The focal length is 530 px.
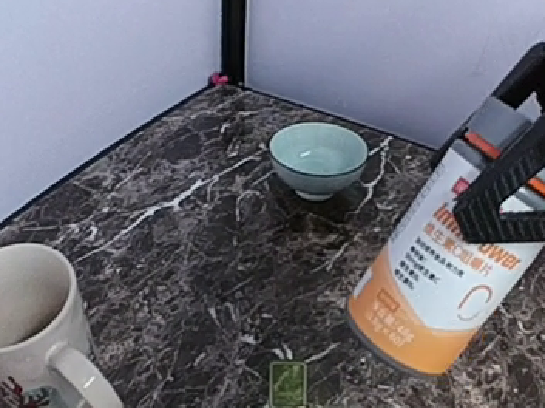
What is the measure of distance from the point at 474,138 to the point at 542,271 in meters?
0.41

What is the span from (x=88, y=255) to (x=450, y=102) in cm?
52.3

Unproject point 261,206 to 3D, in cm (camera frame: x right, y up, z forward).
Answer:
(-1.2, -0.3, 59.4)

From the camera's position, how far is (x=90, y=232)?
557 mm

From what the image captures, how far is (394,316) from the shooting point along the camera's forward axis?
19.1 centimetres

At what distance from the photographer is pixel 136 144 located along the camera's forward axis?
0.69m

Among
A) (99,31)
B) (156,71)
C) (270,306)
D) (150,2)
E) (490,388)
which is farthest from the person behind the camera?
(156,71)

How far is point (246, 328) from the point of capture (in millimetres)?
461

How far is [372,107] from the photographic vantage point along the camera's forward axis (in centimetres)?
80.2

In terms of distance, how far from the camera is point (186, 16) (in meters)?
0.76

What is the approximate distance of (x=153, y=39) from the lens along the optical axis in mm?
722

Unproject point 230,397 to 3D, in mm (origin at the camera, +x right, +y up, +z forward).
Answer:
(-35, -154, 405)

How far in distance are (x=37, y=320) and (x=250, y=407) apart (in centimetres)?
17.7

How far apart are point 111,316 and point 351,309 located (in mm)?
321

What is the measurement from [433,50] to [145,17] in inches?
15.77

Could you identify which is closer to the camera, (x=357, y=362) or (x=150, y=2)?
(x=357, y=362)

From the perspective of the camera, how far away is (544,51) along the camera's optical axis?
0.667 feet

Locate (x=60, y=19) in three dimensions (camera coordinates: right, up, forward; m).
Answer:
(-0.253, 0.218, 0.572)

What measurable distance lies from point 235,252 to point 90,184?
219 millimetres

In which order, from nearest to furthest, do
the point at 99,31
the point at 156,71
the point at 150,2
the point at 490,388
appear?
1. the point at 490,388
2. the point at 99,31
3. the point at 150,2
4. the point at 156,71

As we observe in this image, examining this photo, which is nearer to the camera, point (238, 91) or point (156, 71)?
point (156, 71)

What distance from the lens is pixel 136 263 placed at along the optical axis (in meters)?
0.52
